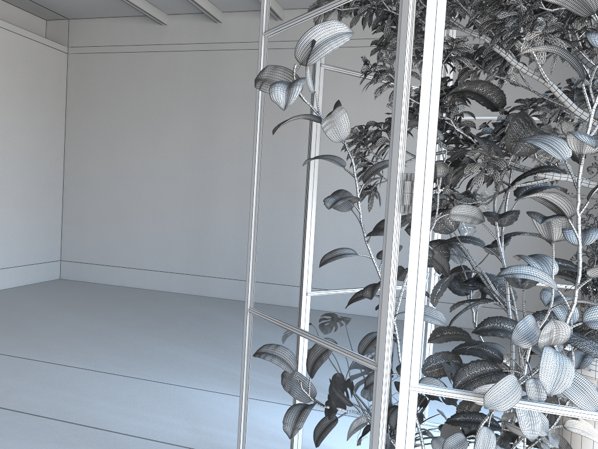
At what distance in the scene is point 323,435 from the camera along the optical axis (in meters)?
1.91

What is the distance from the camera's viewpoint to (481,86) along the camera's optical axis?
87.5 inches

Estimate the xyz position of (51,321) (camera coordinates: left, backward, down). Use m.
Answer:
(2.89, -6.06, 1.14)

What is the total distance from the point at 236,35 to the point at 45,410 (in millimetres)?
5861

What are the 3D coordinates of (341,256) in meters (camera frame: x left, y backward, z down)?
(-0.14, -1.63, 0.10)

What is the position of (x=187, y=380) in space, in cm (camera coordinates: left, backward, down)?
(96, -446, 134)

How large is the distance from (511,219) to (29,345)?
481 cm

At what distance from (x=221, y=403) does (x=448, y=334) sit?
2076mm

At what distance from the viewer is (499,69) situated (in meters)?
2.10

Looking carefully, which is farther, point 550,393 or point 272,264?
point 272,264

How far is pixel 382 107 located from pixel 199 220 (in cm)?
322

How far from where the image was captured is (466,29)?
1.96 meters

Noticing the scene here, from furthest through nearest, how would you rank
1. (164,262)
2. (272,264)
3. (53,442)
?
(164,262) → (272,264) → (53,442)

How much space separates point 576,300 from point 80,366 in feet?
14.6

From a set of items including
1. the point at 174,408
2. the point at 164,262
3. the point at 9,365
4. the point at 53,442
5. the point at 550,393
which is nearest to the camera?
the point at 550,393

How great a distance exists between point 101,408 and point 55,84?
6.34 m

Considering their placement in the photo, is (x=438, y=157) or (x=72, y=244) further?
(x=72, y=244)

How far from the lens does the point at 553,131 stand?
2834 millimetres

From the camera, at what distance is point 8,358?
473 cm

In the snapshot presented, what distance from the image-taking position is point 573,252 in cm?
657

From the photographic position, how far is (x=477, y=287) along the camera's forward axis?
232 cm

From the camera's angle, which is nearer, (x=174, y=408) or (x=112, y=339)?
(x=174, y=408)

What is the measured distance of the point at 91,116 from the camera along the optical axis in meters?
8.51
